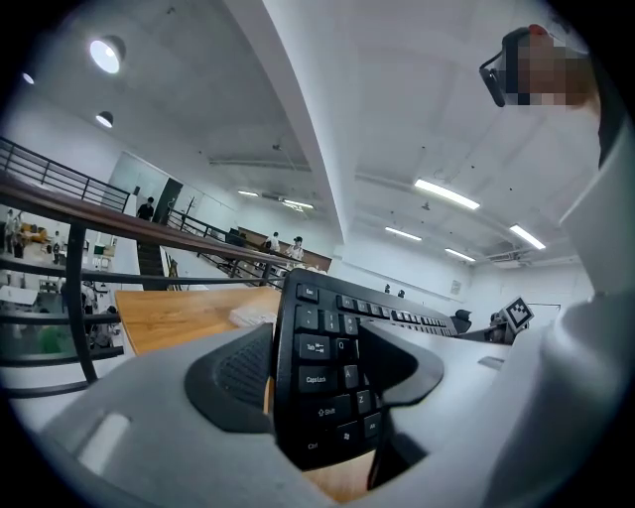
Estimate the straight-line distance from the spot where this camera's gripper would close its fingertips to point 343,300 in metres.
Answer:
0.026

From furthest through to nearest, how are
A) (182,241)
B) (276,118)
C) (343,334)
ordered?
(276,118) → (182,241) → (343,334)

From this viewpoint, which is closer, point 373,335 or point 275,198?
point 373,335

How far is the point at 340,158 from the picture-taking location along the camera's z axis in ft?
7.258

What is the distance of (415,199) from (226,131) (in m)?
5.202

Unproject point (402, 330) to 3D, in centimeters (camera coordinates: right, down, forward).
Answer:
(5.9, 5.4, 8.7)

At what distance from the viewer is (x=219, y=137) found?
3.123m

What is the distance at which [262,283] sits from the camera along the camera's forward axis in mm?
1294

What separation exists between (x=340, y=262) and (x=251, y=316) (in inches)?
212.46

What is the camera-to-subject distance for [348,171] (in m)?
2.905

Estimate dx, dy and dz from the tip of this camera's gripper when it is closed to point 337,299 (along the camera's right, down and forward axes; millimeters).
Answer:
(11, -12, 18)

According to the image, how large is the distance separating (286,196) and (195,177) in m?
3.562

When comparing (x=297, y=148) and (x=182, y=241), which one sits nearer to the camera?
(x=182, y=241)

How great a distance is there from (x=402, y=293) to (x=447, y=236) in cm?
256.9

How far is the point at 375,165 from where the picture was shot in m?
2.948

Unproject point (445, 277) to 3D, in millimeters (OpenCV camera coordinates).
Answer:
(4912, 959, 4612)

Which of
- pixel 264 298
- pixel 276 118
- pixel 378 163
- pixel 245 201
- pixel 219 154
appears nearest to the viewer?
pixel 264 298

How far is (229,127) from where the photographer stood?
2.726 meters

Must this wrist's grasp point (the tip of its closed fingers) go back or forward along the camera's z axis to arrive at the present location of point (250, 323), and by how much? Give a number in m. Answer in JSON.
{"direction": "forward", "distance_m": 0.373}

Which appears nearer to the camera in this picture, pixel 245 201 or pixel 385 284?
pixel 385 284

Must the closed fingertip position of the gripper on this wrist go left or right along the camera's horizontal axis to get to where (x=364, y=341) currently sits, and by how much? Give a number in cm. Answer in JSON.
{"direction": "right", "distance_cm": 2.8}

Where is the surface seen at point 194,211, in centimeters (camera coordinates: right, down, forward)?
(-468.6, -155.7, 473.0)

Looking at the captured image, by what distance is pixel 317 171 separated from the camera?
1.777 m

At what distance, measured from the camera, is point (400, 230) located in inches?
191.96

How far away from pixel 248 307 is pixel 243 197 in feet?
23.372

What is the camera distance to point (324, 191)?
89.58 inches

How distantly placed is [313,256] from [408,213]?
3.829m
